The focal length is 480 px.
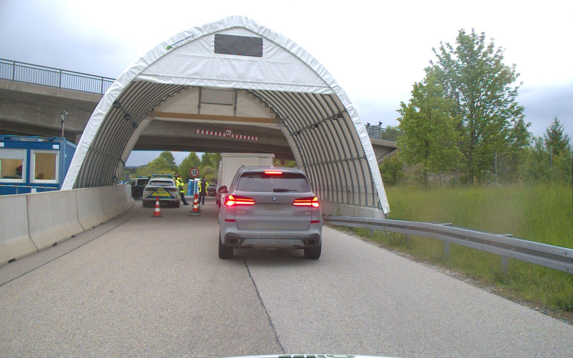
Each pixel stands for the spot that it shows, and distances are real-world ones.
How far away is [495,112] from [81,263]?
91.9ft

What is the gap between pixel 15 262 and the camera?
8.71m

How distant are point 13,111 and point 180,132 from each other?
1113 centimetres

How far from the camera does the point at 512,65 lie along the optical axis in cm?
3249

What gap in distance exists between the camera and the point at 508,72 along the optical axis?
3292cm

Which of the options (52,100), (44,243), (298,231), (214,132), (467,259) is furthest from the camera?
(214,132)

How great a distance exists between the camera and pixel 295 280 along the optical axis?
7.82 meters

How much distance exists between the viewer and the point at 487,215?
12.4 metres

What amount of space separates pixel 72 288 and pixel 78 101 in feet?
86.9

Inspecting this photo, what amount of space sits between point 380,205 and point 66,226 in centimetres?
1045

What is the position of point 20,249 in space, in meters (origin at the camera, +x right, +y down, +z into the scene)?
(-5.15, 1.33, 9.17)

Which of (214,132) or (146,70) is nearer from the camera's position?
(146,70)

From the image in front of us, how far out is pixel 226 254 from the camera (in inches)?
340

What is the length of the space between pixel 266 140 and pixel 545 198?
104 feet

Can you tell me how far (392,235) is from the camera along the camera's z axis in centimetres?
1215

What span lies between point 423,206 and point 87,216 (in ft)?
36.1

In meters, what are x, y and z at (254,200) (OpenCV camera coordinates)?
(-0.66, 0.41, 8.56)

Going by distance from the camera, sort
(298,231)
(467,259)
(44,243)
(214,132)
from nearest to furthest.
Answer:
1. (298,231)
2. (467,259)
3. (44,243)
4. (214,132)

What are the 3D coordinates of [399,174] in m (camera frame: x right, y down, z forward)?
(7.98, -0.15, 35.54)

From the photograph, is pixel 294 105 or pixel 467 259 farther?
pixel 294 105

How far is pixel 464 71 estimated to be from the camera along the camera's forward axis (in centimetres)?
3089

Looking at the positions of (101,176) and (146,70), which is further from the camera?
(101,176)

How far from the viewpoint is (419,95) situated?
90.0 feet
